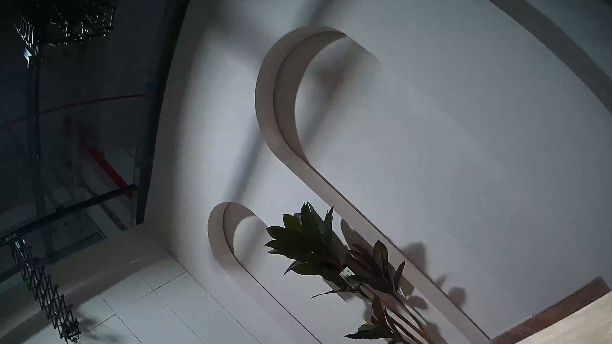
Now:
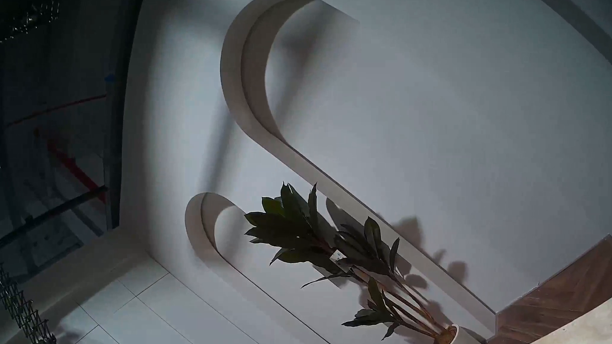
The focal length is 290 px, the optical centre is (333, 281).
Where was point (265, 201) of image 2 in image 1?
[286, 217]
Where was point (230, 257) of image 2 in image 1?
[246, 263]
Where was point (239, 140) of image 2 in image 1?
[266, 158]
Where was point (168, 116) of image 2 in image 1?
[202, 128]
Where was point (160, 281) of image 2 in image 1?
[177, 279]
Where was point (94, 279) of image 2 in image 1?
[115, 271]
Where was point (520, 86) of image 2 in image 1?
[526, 134]
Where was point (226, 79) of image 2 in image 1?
[259, 101]
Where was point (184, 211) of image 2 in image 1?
[207, 217]
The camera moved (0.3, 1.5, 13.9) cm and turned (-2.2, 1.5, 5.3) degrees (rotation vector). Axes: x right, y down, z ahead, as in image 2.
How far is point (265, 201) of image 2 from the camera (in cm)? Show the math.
Match in image 1: (286, 217)
Lens distortion: small
With the camera's turn undone = (286, 217) rotated by (2.2, -1.5, -5.3) degrees = (271, 210)
Parallax in y = 210 - 201 = 9 px, too small to triangulate
Depth: about 142.8 cm
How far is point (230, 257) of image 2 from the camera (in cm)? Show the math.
Match in image 1: (246, 263)
Lens distortion: small
With the camera's turn undone = (246, 263) rotated by (2.2, -1.5, -5.3) degrees = (236, 260)
Parallax in x = 236 - 230 = 6 px, too small to triangulate
Depth: about 258.6 cm
